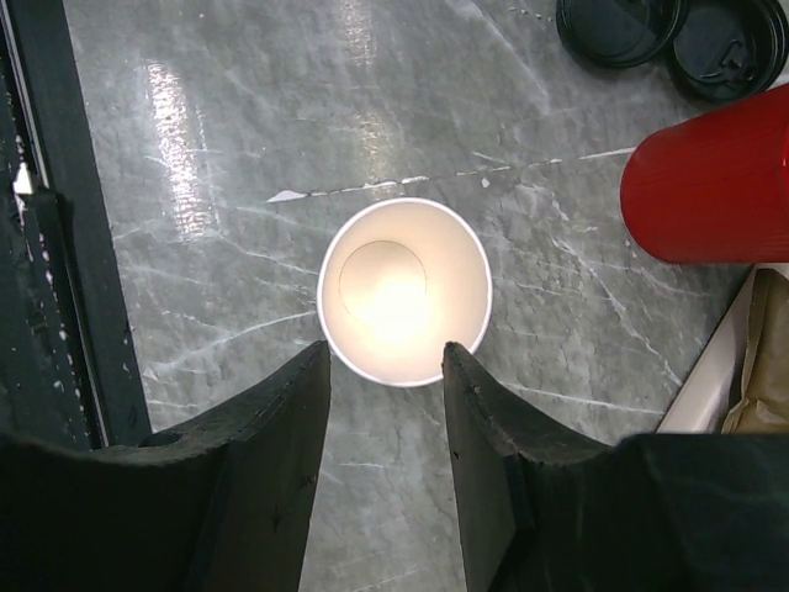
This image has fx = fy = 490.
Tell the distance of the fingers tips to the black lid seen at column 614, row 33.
~12.7 inches
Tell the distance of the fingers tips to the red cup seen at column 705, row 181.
~9.8 inches
